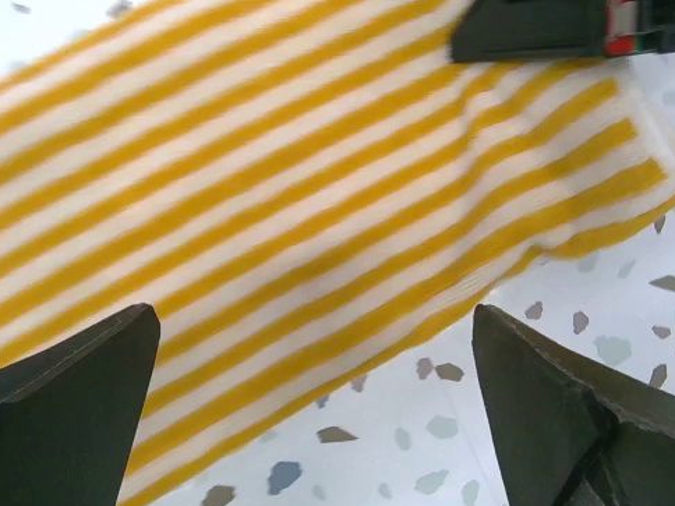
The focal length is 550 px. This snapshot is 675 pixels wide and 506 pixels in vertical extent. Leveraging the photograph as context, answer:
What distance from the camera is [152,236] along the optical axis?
0.805 ft

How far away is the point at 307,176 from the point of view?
25.1 cm

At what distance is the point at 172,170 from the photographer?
245 millimetres

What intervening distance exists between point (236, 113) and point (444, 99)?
9.8cm

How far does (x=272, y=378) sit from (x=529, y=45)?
18.0 centimetres

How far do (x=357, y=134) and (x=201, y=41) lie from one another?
0.08m

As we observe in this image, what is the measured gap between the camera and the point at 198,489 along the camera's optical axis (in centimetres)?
25.5

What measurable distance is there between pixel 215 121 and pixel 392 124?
0.268ft

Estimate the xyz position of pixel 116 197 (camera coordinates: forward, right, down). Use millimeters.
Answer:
(243, -99, -25)

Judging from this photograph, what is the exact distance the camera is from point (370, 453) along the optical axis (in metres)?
0.26

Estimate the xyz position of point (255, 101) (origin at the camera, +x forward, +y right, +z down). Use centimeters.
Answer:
(24.6, -3.7, -7.0)

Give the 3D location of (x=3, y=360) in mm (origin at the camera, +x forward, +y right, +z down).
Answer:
(242, -148, 47)

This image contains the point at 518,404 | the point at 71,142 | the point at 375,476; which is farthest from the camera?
the point at 375,476

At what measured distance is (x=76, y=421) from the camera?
10.3 centimetres

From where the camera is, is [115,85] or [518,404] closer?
[518,404]

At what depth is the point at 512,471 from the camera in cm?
11.7

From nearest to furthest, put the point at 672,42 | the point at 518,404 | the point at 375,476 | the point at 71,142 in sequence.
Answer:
the point at 518,404 < the point at 672,42 < the point at 71,142 < the point at 375,476

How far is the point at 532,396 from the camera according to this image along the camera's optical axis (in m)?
0.10

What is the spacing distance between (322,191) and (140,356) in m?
0.13

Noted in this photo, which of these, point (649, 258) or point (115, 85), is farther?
point (649, 258)

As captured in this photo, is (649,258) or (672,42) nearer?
(672,42)

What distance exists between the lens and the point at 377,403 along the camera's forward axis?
0.26 metres

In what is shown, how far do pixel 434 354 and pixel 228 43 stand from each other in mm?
174
